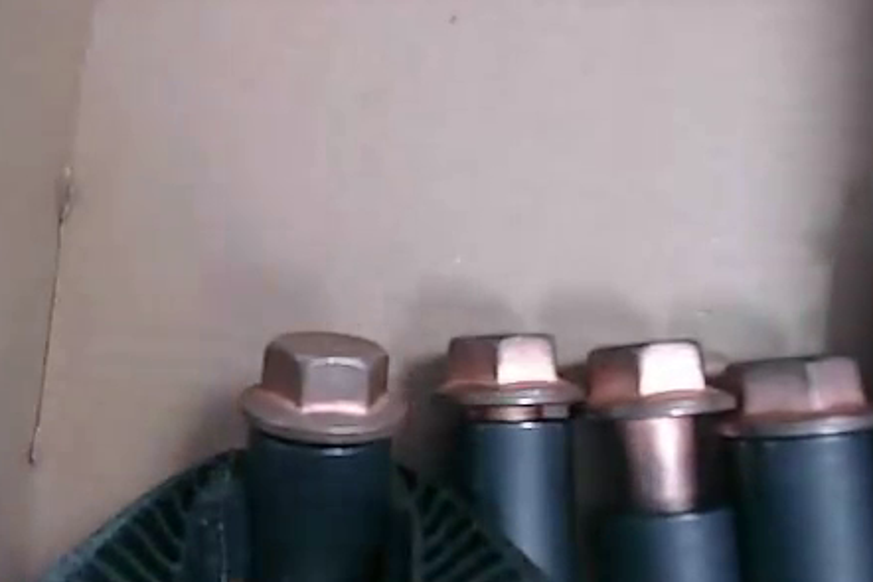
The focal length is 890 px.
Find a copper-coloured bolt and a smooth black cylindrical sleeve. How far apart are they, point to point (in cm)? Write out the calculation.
Copper-coloured bolt: at (318, 395), depth ~ 11.9 cm
Smooth black cylindrical sleeve: at (318, 504), depth ~ 12.1 cm
Gap in the image plane ~ 1.5 cm
Depth gap = 12.1 - 11.9 = 0.2 cm
Total distance = sqrt(gap in the image plane**2 + depth gap**2) = sqrt(1.5**2 + 0.2**2) = 1.5 cm
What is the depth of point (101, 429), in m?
0.16
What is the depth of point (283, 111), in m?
0.16
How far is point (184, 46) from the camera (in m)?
0.16
